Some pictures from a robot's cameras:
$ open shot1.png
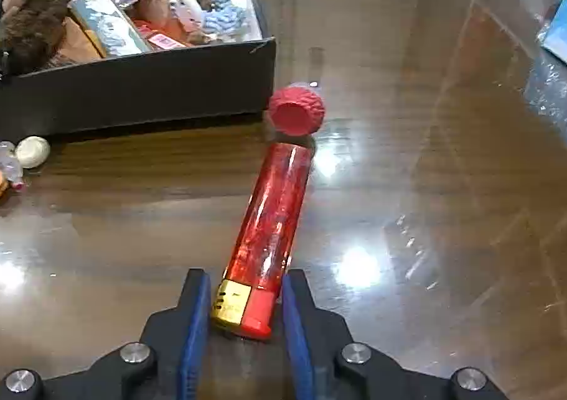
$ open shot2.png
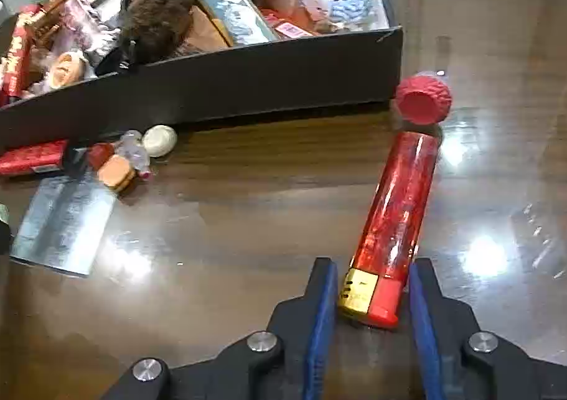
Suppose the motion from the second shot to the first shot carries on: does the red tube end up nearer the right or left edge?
Left
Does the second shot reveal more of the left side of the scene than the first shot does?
Yes
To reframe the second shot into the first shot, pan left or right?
Right
